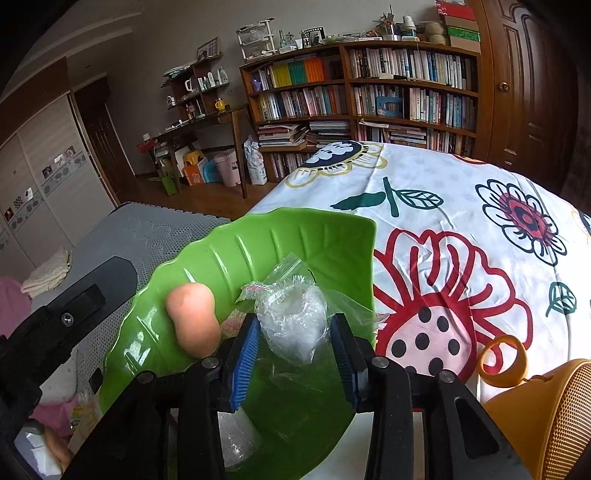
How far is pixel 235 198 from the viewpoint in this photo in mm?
1835

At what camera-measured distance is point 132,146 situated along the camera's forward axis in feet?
9.539

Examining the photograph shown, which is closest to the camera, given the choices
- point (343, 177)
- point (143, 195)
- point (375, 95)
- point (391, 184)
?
point (391, 184)

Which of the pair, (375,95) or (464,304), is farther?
(375,95)

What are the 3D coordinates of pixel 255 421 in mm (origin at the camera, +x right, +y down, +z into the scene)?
(-25, 96, 110)

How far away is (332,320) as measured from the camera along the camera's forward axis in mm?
111

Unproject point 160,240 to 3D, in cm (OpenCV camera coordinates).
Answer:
(-61.1, -9.0, 88.3)

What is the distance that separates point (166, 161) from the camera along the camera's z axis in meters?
2.262

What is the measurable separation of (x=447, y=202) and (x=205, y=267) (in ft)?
0.857

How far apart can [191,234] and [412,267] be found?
0.877 metres

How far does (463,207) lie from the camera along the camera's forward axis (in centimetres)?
20.3

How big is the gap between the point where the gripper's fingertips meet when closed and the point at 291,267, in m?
0.062

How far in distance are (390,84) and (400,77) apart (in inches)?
3.35

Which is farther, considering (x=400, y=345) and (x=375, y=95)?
(x=375, y=95)

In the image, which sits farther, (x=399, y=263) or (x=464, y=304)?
(x=399, y=263)

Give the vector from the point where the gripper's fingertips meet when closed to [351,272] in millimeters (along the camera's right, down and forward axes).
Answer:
(37, -28, 29)

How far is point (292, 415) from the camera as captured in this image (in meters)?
0.108

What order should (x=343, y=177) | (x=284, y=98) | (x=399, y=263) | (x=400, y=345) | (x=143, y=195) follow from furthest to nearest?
(x=143, y=195) > (x=284, y=98) > (x=343, y=177) > (x=399, y=263) > (x=400, y=345)

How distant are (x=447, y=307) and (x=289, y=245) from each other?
0.449 feet

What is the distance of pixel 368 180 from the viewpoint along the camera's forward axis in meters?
0.270

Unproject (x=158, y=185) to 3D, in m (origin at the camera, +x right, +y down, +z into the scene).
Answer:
(-1.976, -1.067, 2.671)

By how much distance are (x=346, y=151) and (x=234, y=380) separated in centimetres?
37.1

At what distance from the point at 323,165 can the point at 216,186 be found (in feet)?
6.817

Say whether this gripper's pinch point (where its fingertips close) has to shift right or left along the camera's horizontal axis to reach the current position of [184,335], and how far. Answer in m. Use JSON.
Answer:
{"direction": "left", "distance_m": 0.078}

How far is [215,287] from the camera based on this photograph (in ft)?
0.595

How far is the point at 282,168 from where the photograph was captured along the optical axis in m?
1.803

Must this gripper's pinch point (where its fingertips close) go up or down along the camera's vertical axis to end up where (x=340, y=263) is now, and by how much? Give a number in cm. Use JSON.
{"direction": "up", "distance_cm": 3.4}
